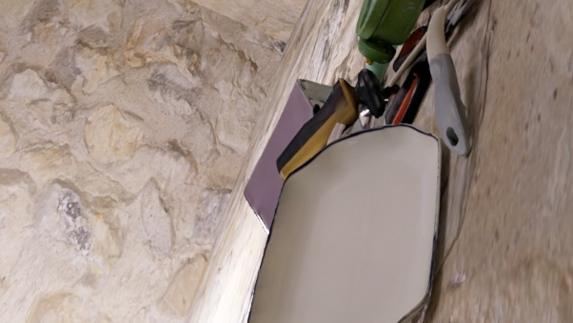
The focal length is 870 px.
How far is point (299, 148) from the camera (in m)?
1.120
